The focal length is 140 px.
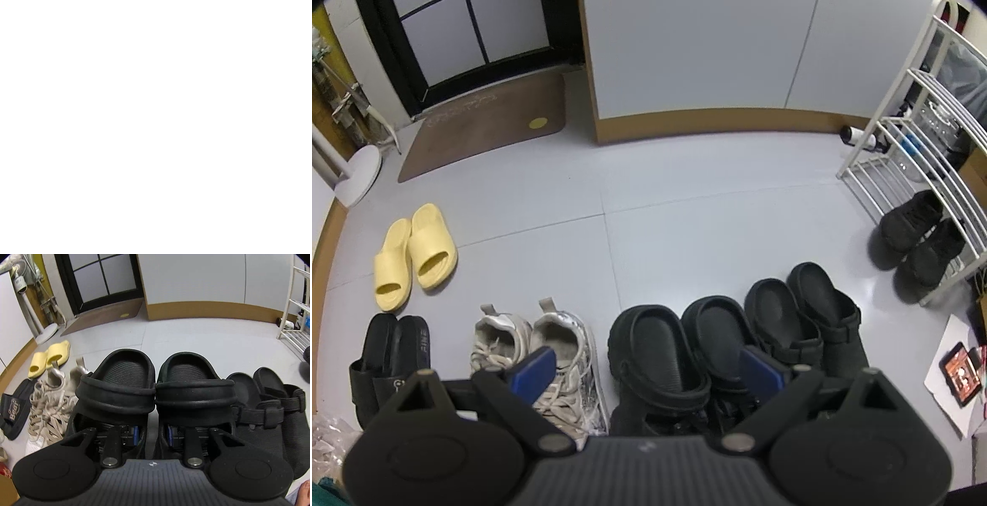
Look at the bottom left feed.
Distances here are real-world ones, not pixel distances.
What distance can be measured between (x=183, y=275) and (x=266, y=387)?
0.541 metres

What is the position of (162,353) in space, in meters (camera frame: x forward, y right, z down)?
(0.464, 0.029, -0.102)

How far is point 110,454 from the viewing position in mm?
62

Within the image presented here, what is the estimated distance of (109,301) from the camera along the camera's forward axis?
1018 mm

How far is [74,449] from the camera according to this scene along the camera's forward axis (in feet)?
0.201

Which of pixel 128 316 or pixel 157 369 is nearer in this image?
pixel 157 369

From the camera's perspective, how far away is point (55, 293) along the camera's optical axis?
87.3 centimetres

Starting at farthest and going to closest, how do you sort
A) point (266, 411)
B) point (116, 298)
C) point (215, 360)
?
point (116, 298), point (215, 360), point (266, 411)

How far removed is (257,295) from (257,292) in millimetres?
20

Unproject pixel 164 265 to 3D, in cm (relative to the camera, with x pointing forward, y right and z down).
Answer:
(44.9, 4.7, -50.3)

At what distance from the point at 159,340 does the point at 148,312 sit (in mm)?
215

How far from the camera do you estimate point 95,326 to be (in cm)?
76.4

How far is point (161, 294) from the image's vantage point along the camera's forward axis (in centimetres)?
55.6

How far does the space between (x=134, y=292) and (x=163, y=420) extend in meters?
1.162

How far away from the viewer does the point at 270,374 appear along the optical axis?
289 millimetres

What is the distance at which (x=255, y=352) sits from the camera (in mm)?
411

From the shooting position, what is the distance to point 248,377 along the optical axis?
0.961ft

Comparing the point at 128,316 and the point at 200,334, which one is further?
the point at 128,316

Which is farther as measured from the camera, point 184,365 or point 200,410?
point 184,365

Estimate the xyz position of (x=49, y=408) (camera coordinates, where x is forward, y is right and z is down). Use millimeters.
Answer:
(227, -206, 47)

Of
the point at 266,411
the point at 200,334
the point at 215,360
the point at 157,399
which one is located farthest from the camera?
the point at 200,334

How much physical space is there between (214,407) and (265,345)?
561 mm

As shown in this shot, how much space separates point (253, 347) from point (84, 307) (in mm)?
1286
